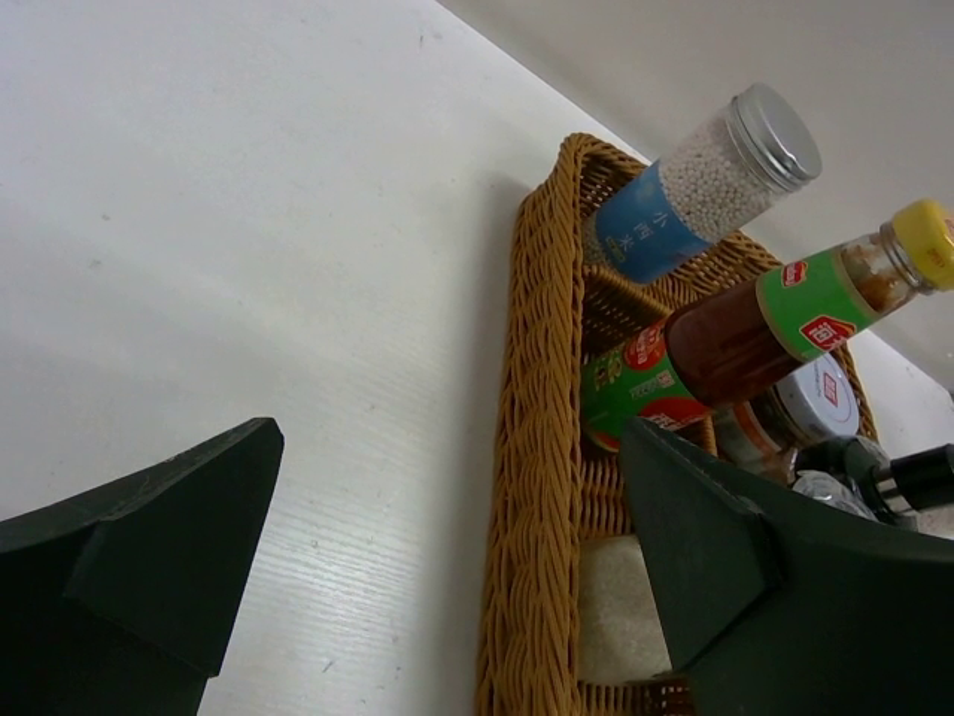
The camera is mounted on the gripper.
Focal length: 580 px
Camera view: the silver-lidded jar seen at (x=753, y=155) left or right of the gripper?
right
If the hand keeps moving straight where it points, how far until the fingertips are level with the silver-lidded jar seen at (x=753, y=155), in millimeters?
177 mm
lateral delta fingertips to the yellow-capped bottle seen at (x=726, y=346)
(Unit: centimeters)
11.7 cm to the right
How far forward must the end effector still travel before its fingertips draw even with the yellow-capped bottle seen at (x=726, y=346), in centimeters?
8.2 cm
